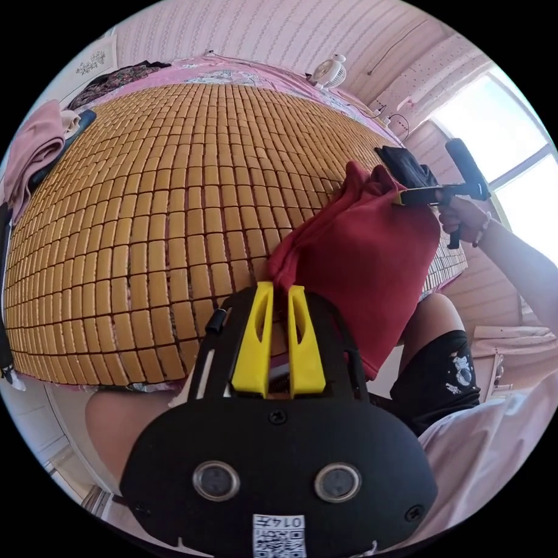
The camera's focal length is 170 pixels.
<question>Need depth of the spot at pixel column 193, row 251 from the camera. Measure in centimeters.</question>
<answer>I'd say 19.9 centimeters.</answer>
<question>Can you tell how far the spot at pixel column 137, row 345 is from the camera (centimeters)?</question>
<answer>Maybe 14.6 centimeters.</answer>
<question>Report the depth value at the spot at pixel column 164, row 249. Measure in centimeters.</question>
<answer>18.7 centimeters.</answer>
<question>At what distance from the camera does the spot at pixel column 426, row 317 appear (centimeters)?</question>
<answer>The depth is 35.0 centimeters.</answer>
